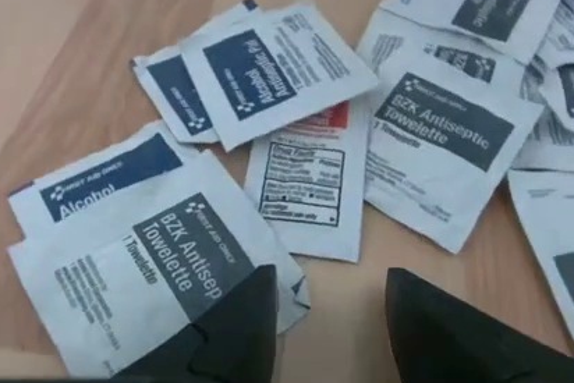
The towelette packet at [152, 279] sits four centimetres from the gripper's fingertips.
